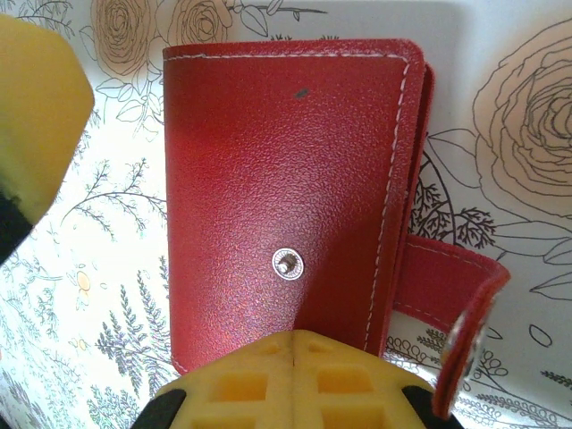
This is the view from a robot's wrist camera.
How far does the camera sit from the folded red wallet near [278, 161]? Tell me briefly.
Maybe 84 mm.
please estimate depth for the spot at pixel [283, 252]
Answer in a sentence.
It's 89 mm away.
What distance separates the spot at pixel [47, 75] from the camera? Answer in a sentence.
The spot at pixel [47, 75] sits about 63 mm away.
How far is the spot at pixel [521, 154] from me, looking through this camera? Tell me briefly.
Roughly 73 mm from the viewpoint.
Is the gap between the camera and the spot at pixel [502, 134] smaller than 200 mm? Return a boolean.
True
